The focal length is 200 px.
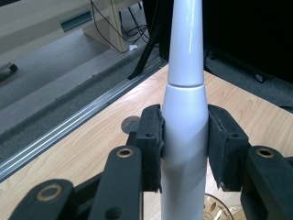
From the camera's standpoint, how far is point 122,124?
44.0 cm

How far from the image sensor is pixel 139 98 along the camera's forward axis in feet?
1.589

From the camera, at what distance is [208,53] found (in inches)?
64.21

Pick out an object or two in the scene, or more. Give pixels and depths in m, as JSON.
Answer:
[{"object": "white handle", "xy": [185, 124], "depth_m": 0.089}]

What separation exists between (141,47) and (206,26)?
0.590 meters

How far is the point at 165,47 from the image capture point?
4.778 feet

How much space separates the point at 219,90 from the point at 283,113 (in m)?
0.148

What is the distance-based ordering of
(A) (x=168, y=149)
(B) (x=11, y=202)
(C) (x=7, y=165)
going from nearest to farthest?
(A) (x=168, y=149), (B) (x=11, y=202), (C) (x=7, y=165)

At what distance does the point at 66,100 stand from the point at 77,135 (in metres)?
1.029

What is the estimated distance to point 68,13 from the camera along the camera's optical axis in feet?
4.079

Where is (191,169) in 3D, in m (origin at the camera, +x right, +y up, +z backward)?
(0.022, -0.029, -0.096)

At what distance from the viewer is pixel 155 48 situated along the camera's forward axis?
1.683 meters

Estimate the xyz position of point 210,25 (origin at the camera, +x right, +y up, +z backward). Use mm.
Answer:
(436, 571, -1303)

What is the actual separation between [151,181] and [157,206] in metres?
0.273

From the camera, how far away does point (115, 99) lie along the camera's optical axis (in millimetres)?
1318

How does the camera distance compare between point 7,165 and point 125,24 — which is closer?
point 7,165

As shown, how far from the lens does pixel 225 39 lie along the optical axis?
1287 mm

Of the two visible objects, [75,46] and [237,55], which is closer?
[237,55]
